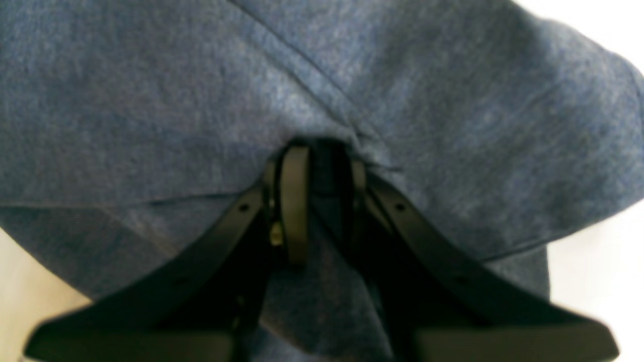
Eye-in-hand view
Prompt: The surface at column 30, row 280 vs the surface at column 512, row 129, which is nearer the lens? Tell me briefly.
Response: Should be the surface at column 512, row 129.

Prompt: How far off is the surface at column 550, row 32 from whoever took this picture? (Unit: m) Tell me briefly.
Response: 0.089 m, roughly.

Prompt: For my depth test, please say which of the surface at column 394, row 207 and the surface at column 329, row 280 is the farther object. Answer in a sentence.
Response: That would be the surface at column 329, row 280.

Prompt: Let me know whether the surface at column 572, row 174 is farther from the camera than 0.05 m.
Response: yes

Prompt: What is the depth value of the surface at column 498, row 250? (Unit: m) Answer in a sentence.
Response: The camera is 0.099 m from the surface at column 498, row 250.

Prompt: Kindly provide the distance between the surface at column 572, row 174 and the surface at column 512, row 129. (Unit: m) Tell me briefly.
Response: About 0.025 m.

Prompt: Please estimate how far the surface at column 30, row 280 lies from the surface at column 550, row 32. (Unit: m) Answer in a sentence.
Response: The distance is about 0.268 m.

